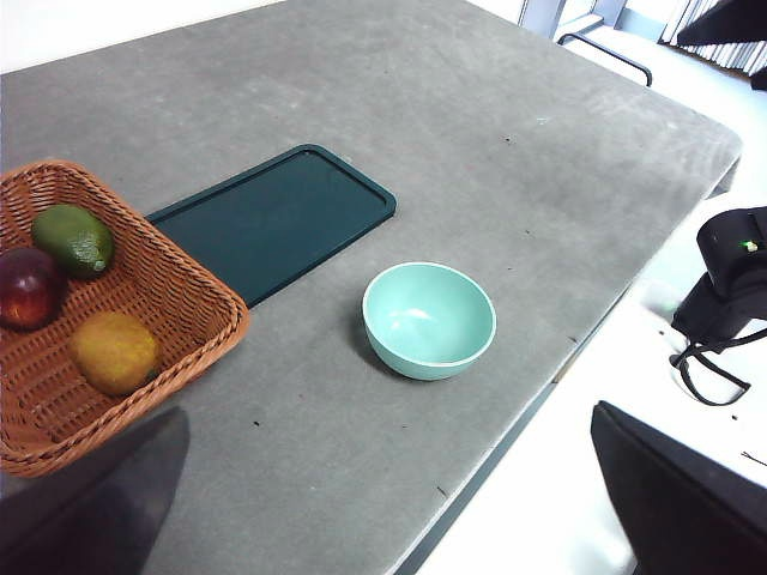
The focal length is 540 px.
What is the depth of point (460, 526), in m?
0.42
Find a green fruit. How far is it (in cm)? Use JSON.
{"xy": [73, 237], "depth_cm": 47.1}
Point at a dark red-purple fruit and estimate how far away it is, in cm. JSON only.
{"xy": [28, 289], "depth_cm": 43.2}
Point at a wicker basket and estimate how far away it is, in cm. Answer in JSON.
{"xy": [192, 306], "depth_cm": 46.9}
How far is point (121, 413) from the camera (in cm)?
37.4
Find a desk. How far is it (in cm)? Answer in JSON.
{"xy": [479, 131], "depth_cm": 79.8}
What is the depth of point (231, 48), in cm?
85.5
